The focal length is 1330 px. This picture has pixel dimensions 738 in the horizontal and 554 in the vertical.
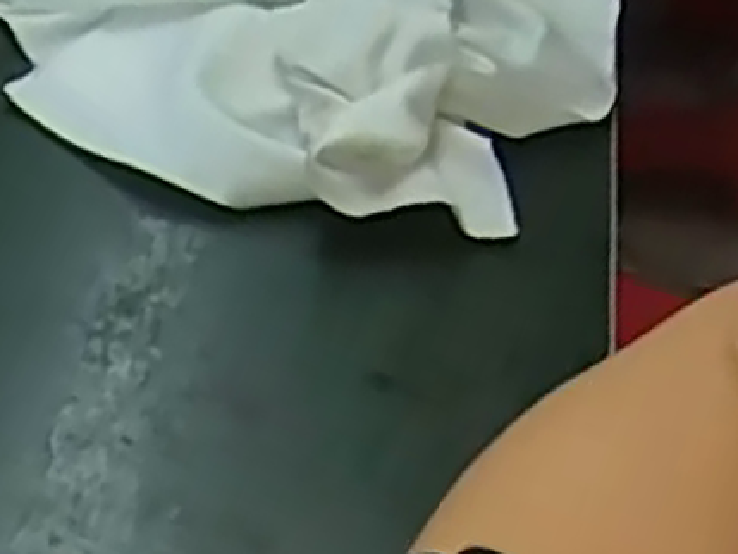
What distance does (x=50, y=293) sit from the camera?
18.48 inches

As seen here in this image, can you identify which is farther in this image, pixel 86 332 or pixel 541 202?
pixel 541 202

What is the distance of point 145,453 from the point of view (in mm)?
430

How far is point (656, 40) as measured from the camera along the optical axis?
163.0 cm

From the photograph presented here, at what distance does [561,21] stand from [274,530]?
10.75 inches

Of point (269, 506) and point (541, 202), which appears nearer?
point (269, 506)

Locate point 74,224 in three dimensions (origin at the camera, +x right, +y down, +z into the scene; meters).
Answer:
(-0.111, -0.020, 0.493)

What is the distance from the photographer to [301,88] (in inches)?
20.66

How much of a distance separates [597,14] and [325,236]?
192mm

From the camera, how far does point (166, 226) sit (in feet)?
1.627

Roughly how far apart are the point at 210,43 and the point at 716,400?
26.6 cm

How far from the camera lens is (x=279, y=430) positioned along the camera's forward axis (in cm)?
44.0

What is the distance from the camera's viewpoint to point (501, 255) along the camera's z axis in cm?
50.5

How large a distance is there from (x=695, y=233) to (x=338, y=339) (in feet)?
4.063

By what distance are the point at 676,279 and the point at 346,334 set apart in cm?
119.3

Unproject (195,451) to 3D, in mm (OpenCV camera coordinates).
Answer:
(-57, 57, 431)

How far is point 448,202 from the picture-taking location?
19.61 inches

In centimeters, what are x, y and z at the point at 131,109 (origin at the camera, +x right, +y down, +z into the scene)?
(-9.4, -6.6, 51.5)

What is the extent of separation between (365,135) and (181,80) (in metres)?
0.086

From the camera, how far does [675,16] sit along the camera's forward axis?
1632 mm
